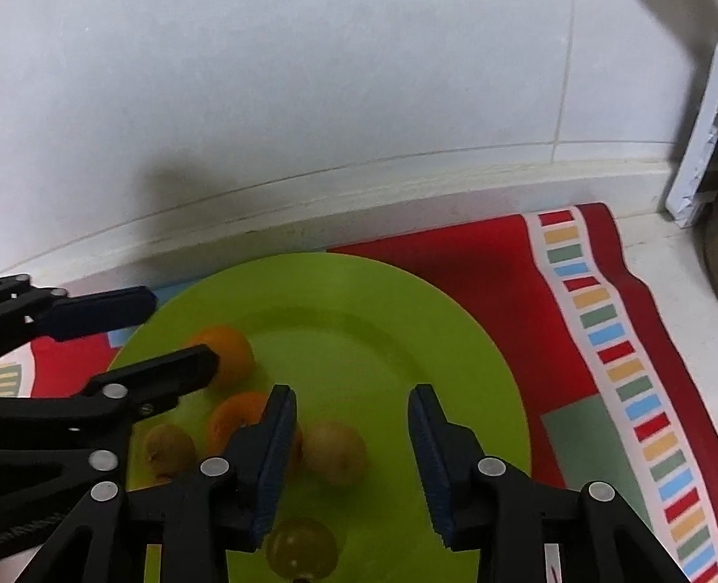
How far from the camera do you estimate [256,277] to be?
0.21 m

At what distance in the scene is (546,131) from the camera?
0.664 ft

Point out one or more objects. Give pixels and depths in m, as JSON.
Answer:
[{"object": "red mat", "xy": [476, 245], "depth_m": 0.218}, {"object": "brown fruit", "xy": [336, 452], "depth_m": 0.136}]

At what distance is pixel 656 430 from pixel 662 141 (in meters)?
0.22

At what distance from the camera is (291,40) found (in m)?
0.14

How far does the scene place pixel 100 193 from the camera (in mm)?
179

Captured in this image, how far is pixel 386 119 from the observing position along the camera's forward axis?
18.6 cm

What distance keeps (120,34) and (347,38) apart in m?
0.11

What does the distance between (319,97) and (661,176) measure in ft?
0.86

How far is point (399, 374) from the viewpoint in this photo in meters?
0.18

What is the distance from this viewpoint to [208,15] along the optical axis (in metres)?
0.13

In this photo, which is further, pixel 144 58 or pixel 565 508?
pixel 144 58

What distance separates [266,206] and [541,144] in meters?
0.18

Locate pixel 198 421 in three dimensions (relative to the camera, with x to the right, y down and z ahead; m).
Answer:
(-0.081, 0.066, 0.172)

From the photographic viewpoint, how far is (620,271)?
0.681 ft

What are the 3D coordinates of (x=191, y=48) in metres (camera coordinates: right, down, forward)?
(-0.077, -0.112, 0.137)

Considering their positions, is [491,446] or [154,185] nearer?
[491,446]

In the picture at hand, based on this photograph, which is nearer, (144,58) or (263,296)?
(144,58)
